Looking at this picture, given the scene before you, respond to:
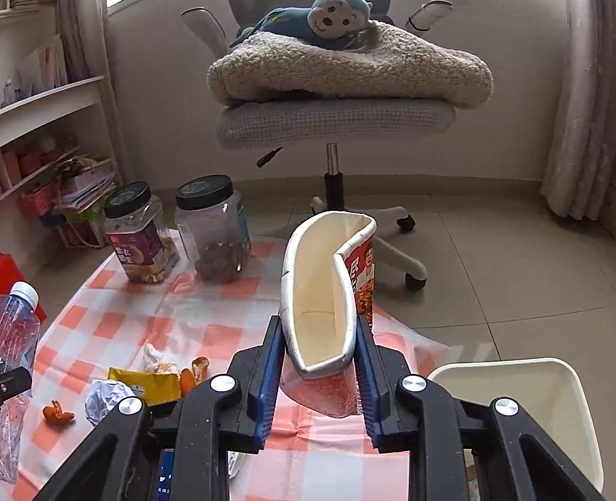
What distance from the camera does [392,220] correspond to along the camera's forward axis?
3.347ft

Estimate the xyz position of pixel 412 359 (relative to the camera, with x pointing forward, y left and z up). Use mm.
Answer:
(357, -130, -138)

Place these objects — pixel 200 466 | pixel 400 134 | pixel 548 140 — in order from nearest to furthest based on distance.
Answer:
1. pixel 200 466
2. pixel 400 134
3. pixel 548 140

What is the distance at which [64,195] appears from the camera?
1027 mm

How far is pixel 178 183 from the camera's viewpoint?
55.41 inches

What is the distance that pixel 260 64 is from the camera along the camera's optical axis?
0.454 meters

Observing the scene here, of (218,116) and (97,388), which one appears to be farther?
(218,116)

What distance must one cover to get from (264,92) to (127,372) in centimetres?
49.8

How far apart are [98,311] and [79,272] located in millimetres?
856

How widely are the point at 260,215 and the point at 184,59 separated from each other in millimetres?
784

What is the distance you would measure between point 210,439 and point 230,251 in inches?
17.83

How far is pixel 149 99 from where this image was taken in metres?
1.165

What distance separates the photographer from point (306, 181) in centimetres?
135.6

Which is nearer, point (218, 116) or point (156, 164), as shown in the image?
point (218, 116)

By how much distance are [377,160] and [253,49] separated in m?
0.900

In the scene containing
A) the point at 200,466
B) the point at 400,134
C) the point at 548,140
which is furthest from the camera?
the point at 548,140

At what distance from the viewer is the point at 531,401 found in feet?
1.042

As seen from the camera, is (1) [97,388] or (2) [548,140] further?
(2) [548,140]

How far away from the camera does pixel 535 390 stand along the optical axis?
309 millimetres

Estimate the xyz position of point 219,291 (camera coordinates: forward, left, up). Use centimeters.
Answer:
(48.8, 14.5, -6.7)

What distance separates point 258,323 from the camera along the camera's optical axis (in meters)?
0.426

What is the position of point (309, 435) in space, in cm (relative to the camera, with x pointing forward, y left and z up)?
(28.4, 0.1, -19.4)

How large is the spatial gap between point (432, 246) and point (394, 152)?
0.484 m
